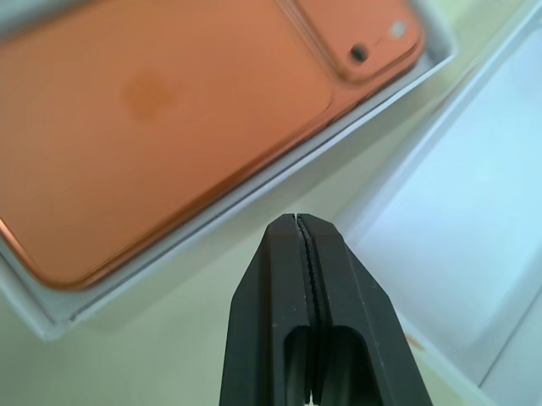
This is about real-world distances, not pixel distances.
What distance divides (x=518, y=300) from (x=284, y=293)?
6.09 inches

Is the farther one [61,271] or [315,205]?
[315,205]

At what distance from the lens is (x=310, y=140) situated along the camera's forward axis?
5.18 inches

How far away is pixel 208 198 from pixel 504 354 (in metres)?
0.15

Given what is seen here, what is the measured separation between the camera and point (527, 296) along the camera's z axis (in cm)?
16.0

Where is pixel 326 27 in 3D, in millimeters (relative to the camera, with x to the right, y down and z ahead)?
(23, -69, 130)

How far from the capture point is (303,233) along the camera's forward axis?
8.2 centimetres

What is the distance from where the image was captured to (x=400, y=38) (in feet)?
0.44

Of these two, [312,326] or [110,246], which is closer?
[312,326]

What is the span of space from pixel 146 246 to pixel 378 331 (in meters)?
0.08

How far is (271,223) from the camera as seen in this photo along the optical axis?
0.08m

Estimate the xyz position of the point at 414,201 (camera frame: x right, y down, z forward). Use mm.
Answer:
(69, 0, 155)

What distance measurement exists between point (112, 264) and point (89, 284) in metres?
0.01

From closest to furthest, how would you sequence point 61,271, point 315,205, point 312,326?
1. point 312,326
2. point 61,271
3. point 315,205

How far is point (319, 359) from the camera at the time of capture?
0.06m

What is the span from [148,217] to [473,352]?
15.2 cm

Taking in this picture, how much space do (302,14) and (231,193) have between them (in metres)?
0.08

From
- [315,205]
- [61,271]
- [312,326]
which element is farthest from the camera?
[315,205]

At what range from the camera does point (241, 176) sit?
118mm

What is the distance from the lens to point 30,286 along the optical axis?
0.11 metres

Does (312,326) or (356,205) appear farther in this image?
(356,205)

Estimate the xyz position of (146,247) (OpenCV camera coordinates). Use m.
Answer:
(-0.040, 0.015, 0.112)

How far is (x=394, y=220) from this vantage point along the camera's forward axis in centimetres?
15.2
